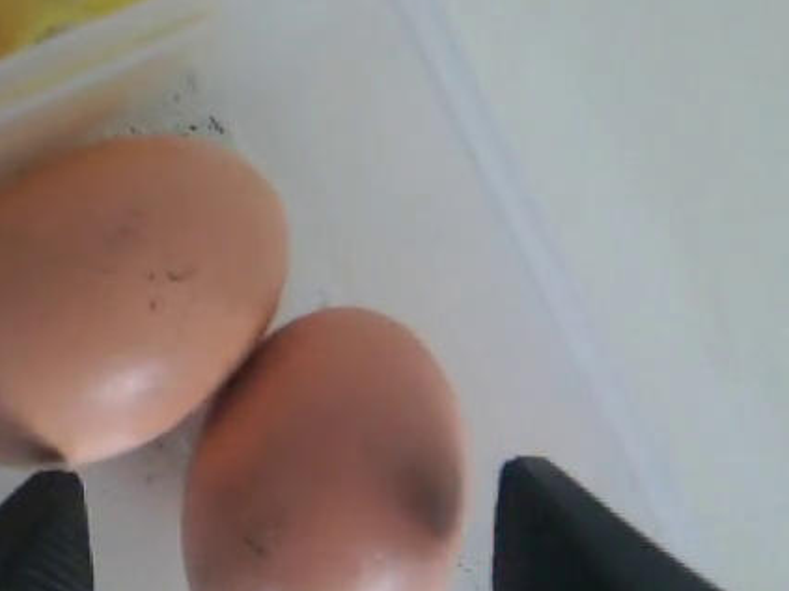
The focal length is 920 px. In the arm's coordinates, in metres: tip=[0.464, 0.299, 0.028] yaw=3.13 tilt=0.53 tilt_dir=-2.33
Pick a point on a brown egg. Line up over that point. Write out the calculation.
Brown egg: at (325, 480)
Going straight down, the gripper lands at: (290, 535)
Error right in the picture ≈ 0.005 m
Error up in the picture ≈ 0.007 m
Picture right, in the arm's axes = (cos(yaw), sin(yaw)) = (cos(3.13), sin(3.13)) = (-1.000, 0.012)
Picture up, in the arm's axes = (-sin(yaw), cos(yaw)) = (-0.012, -1.000)
Move = error right × picture right + error up × picture up = 0.005 × (-1.000, 0.012) + 0.007 × (-0.012, -1.000) = (-0.005, -0.007) m
New position = tip + move = (0.464, 0.299) + (-0.005, -0.007) = (0.459, 0.292) m
Length of the move = √((-0.005)² + (-0.007)²) = 0.009 m
Lined up to begin with (within 0.02 m)? 0.009 < 0.02, so yes
